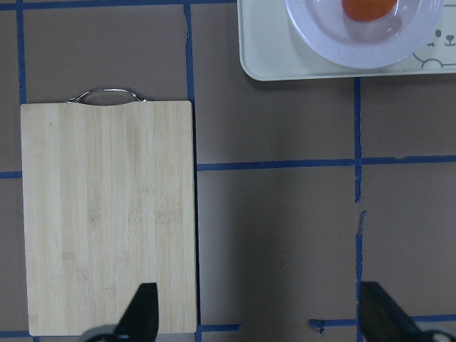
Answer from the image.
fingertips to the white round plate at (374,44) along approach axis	34.4 cm.
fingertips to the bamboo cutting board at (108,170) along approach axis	31.3 cm.
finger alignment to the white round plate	Right 19.4 cm and up 20.5 cm.
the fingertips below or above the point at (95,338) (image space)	Above.
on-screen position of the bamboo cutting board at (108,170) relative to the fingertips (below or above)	Above.
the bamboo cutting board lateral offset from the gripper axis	Left 18.7 cm.
